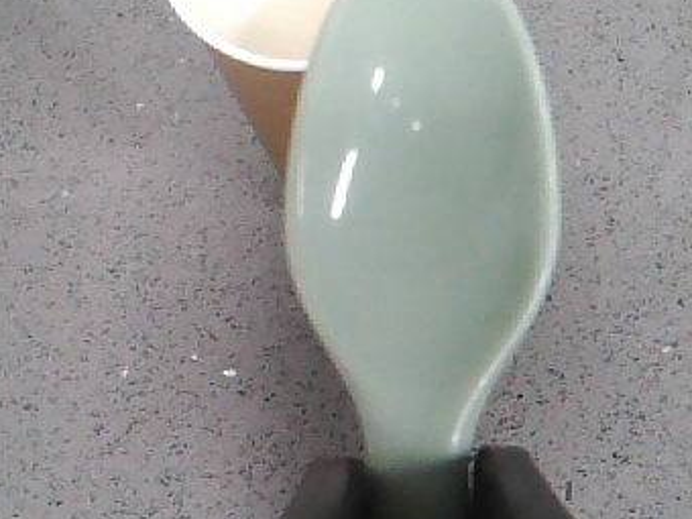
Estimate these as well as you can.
Tell me if the spoon near x=420, y=190 is nearer to the camera than 0.06 m. (yes/no)
=> No.
Distance of the spoon near x=420, y=190 relative to pixel x=70, y=198?
=> Approximately 0.325 m.
Guess how far pixel x=143, y=467 is from the lens.
=> Approximately 0.376 m.
Straight-line distance, pixel x=583, y=357 to pixel x=143, y=467?
=> Approximately 0.169 m.
So how far away from us is pixel x=180, y=169 in this picture?
=> Approximately 0.432 m.
Range to pixel x=314, y=281?
=> Approximately 0.129 m.
Seen from the camera, which is farther off, pixel x=153, y=51 or pixel x=275, y=92?
=> Pixel x=153, y=51.
How far does pixel x=583, y=357 lie from the point of view of this shot?
=> Approximately 0.373 m.
